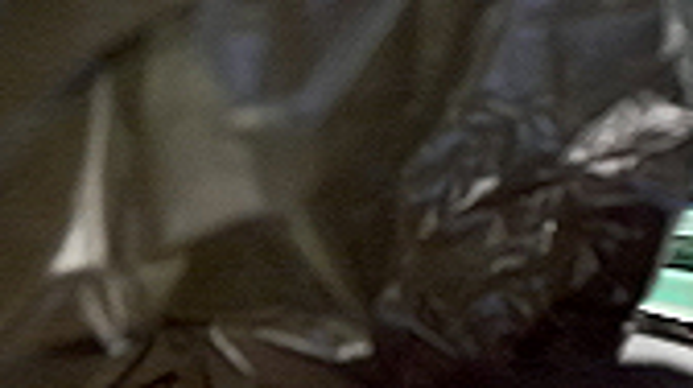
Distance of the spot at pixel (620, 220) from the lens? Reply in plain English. 11 centimetres, roughly.
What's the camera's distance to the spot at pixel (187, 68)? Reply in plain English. I'd say 11 centimetres.
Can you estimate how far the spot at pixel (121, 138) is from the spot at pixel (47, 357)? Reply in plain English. They're about 7 centimetres apart.
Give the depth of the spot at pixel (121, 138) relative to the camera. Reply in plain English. Estimated at 11 centimetres.
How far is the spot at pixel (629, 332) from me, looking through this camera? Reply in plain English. Around 12 centimetres.
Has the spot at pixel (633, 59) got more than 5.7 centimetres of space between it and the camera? Yes.
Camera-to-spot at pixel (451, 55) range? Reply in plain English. The depth is 12 centimetres.
